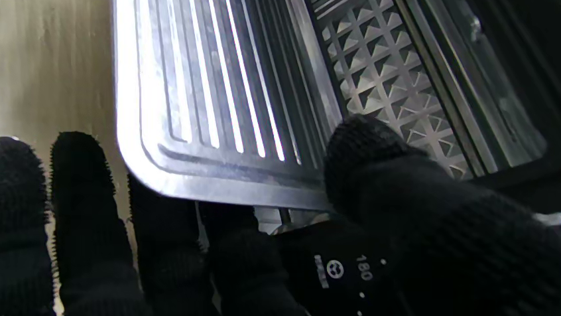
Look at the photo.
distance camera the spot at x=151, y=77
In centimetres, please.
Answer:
10.0 centimetres
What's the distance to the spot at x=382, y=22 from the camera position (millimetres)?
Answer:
328 millimetres
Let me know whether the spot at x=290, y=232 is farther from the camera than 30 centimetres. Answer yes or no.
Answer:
no
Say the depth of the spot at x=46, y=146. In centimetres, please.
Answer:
16.4 centimetres
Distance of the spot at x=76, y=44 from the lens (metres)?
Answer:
0.202 metres
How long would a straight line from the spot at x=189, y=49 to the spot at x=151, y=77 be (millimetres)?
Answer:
25 millimetres
